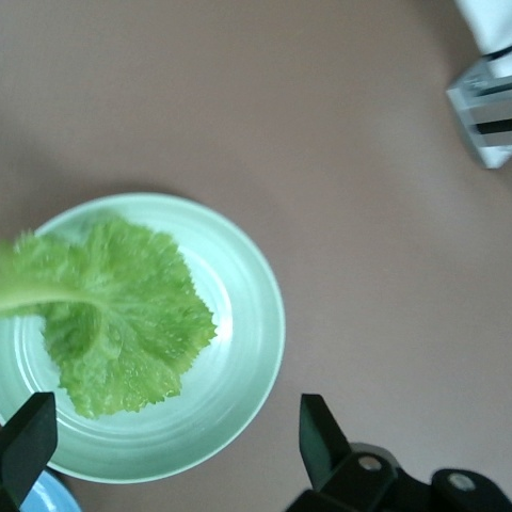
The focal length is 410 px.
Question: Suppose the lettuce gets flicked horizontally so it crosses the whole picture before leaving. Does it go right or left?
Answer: right

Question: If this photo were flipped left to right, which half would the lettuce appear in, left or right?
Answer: right

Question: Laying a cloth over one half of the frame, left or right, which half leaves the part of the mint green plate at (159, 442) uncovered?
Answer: right

